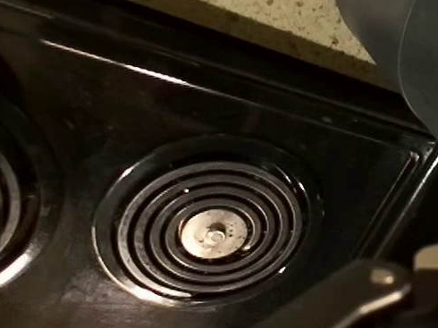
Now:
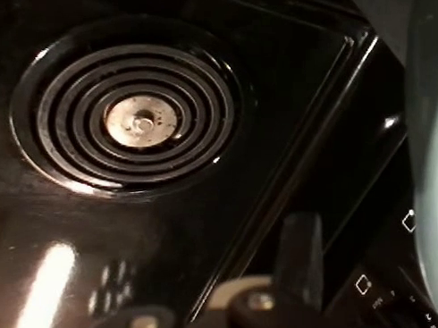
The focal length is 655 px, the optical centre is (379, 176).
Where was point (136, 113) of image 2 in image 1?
[209, 225]
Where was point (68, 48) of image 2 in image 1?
[152, 166]
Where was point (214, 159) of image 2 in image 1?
[280, 269]
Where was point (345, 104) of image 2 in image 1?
[409, 216]
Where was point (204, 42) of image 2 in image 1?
[277, 158]
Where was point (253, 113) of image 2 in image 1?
[319, 225]
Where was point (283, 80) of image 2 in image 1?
[350, 193]
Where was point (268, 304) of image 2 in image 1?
on the gripper
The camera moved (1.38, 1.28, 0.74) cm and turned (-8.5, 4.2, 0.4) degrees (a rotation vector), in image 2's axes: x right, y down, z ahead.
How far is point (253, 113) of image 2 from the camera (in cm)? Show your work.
In image 1: (319, 225)
Lens distortion: small
With the camera's turn undone = (319, 225) rotated by (8.5, -4.2, -0.4) degrees = (270, 128)
Disparity in x = 270 - 253 = 17 px
Pixels from centre = 270 - 379 = -109 px
Depth = (focal length * move right - pixels from centre * move ahead) / disparity = (655 * 1.38 - (-109) * 0.74) / 17 = (903.9 - (-80.66)) / 17 = 984.56 / 17 = 57.9 cm
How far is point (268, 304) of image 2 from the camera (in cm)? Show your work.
In image 1: it moves with the camera, so can't triangulate
Estimated depth ~ 11.4 cm
